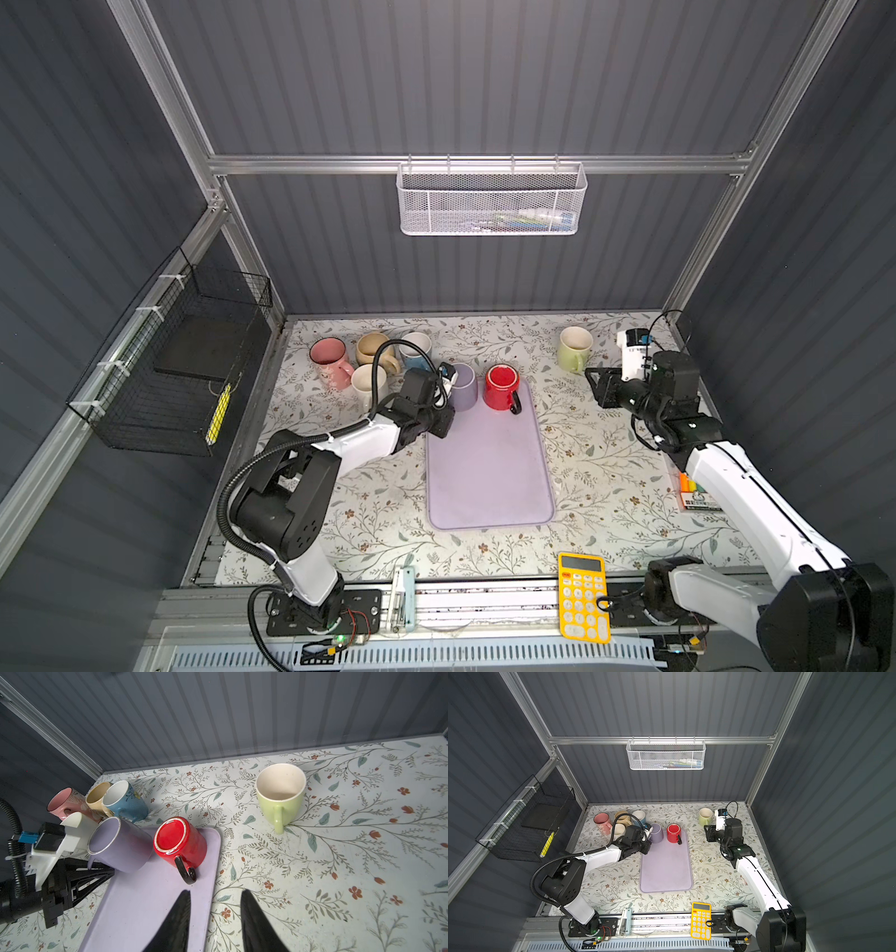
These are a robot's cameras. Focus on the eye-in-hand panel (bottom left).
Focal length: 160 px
In this camera frame, is the lavender tray at (145, 902) above or below where the gripper is pointing, i.e. should it move up or down?
=> down
Quick one: is the lavender mug at (121, 844) leftward of the tool tip? Answer yes or no.
=> Yes
From the jaws, how far left or right is the red mug at (180, 841) in meters? Number only. Positive means left.
=> 0.062
how far left-right is the lavender tray at (145, 902) relative to the hand
Report lengths in meters. Number only. Positive means left.
=> 0.148
What is the projected distance from the fingertips to the red mug at (180, 841) along the approach direction in meters? Number only.
=> 0.171
How far must the jaws travel forward to reach the level of the lavender tray at (145, 902) in meters? Number only.
=> 0.157
